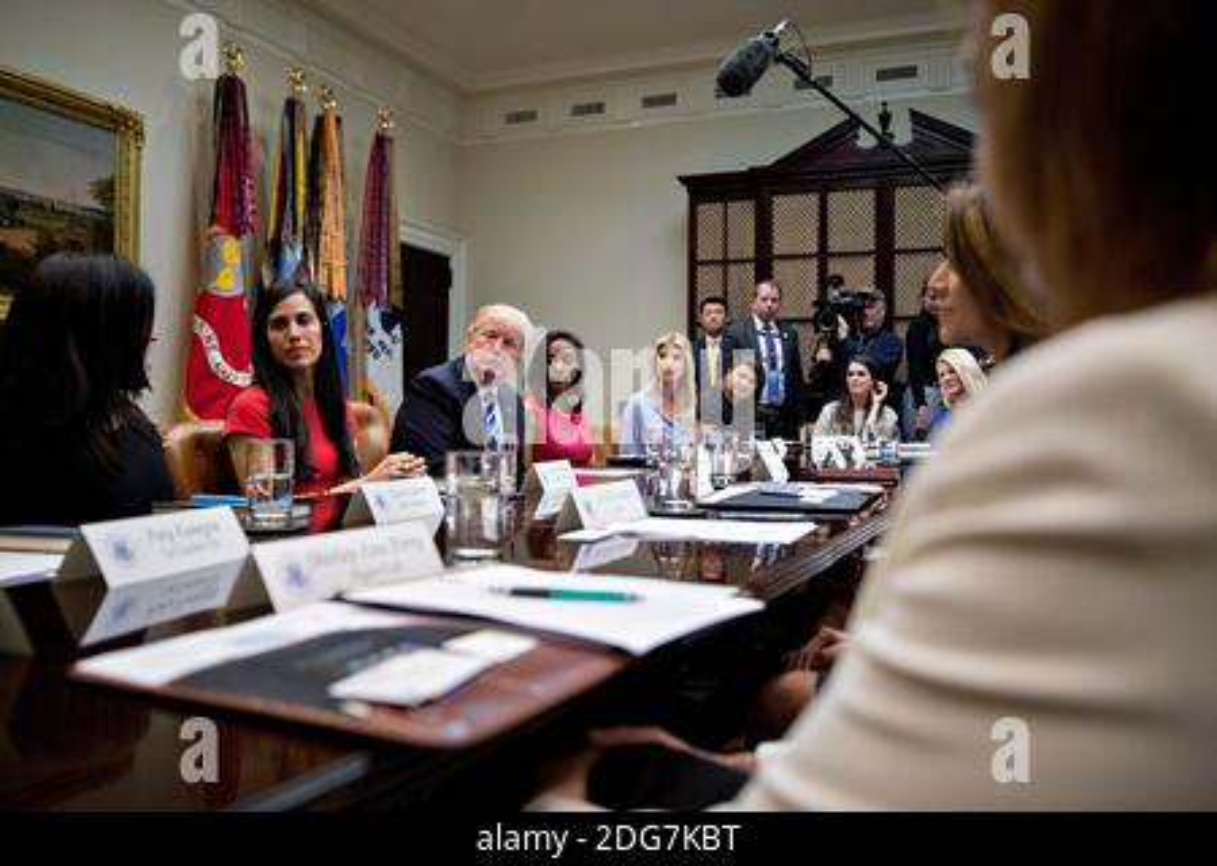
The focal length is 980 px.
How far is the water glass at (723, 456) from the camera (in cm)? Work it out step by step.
Opposite edges: (718, 429), (722, 488)
True size ≈ 13.5 cm
Apparent size = √((722 − 718)² + (488 − 429)²) = 59 px
Depth = focal length × true size ÷ apparent size = 980 × 13.5 ÷ 59 = 224.2 cm
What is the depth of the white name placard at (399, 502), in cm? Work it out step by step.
Opposite edges: (350, 499), (444, 509)
True size ≈ 14.8 cm
Apparent size = √((444 − 350)² + (509 − 499)²) = 95 px
Depth = focal length × true size ÷ apparent size = 980 × 14.8 ÷ 95 = 152.7 cm
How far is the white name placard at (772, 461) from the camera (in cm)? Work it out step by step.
Opposite edges: (773, 440), (773, 482)
True size ≈ 10.6 cm
Apparent size = 482 − 440 = 42 px
Depth = focal length × true size ÷ apparent size = 980 × 10.6 ÷ 42 = 247.3 cm
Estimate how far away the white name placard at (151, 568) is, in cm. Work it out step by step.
Opposite edges: (57, 594), (248, 539)
True size ≈ 19.9 cm
Apparent size = √((248 − 57)² + (594 − 539)²) = 199 px
Depth = focal length × true size ÷ apparent size = 980 × 19.9 ÷ 199 = 98.0 cm
